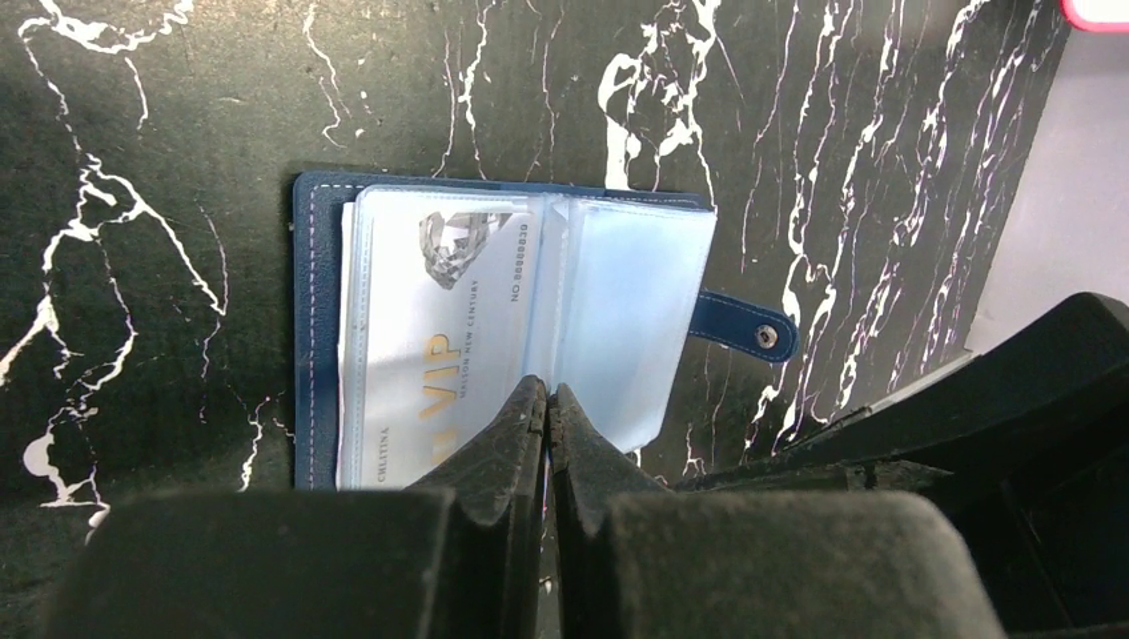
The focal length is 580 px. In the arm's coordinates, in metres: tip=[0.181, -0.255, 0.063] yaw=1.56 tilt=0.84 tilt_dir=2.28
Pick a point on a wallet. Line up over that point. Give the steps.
Wallet: pixel (475, 282)
Spot straight below the gripper: (461, 345)
Gap right in the image ≈ 0.007 m
Gap up in the image ≈ 0.019 m
Image right, in the arm's axes = (cos(yaw), sin(yaw)) = (cos(1.56), sin(1.56)) = (0.011, 1.000)
Image up, in the arm's axes = (-sin(yaw), cos(yaw)) = (-1.000, 0.011)
Move = gap right * image right + gap up * image up = 0.007 * (0.011, 1.000) + 0.019 * (-1.000, 0.011) = (-0.019, 0.007) m
Goal = tip + move = (0.181, -0.255) + (-0.019, 0.007) = (0.162, -0.248) m
Distance to move = sqrt((-0.019)^2 + 0.007^2) = 0.02025 m
Lined up before moving (within 0.02 m)? 0.02025 >= 0.02, so no
